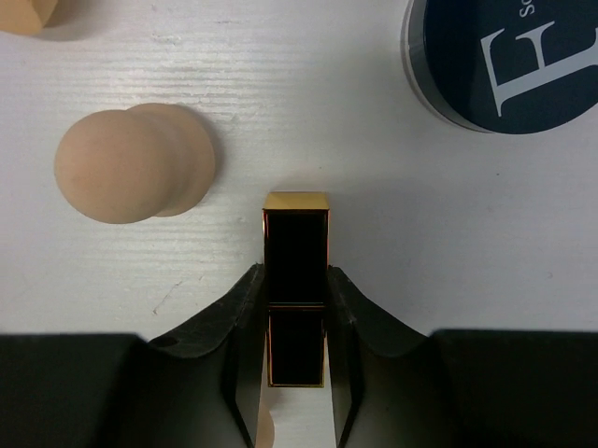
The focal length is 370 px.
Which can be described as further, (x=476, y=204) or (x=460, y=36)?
(x=476, y=204)

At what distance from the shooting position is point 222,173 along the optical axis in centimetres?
14.1

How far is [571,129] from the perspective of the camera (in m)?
0.134

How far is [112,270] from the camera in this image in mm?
154

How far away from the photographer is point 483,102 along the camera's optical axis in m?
0.109

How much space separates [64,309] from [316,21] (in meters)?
0.157

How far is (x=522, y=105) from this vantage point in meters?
0.109

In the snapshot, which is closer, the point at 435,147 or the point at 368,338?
the point at 368,338

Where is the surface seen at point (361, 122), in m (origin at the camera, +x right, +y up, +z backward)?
(0.024, 0.037, -0.134)

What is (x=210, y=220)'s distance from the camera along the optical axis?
5.78 inches

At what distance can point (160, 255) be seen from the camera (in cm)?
15.2

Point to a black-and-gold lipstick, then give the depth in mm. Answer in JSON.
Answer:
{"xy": [296, 234], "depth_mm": 127}

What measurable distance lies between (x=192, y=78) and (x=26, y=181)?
7.8 cm

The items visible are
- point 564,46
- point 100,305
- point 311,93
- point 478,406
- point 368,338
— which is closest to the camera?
point 478,406

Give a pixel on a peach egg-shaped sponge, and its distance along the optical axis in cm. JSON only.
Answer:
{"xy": [132, 168], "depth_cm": 9.4}

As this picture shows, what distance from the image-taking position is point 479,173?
0.457 ft

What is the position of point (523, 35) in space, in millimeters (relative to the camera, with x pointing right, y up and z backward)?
(64, 53, -102)

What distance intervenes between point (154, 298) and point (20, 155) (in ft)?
0.250
